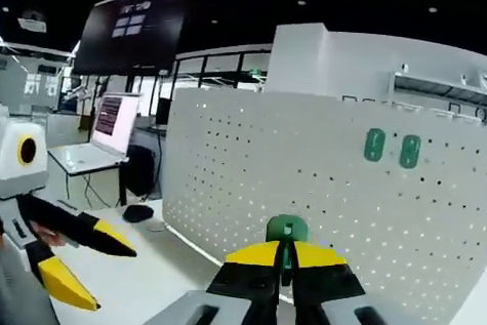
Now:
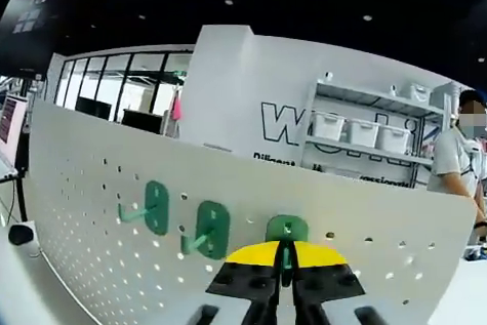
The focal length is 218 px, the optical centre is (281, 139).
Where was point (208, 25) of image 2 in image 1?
[282, 24]
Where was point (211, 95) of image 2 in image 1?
[295, 91]
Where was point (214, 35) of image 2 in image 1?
[290, 34]
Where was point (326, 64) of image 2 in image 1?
[402, 56]
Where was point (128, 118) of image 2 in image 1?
hidden
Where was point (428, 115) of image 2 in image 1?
out of view
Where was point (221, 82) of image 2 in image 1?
[304, 78]
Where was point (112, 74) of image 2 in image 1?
[184, 77]
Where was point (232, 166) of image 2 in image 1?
[420, 116]
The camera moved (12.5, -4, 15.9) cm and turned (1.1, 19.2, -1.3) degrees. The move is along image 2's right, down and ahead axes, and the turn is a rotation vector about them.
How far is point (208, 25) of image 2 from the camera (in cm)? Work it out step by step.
Match in image 1: (282, 24)
Lens distortion: too large to triangulate
Estimated depth ≈ 270.9 cm
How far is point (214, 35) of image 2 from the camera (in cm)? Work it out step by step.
Match in image 1: (290, 34)
Lens distortion: too large to triangulate
Estimated depth ≈ 264.4 cm
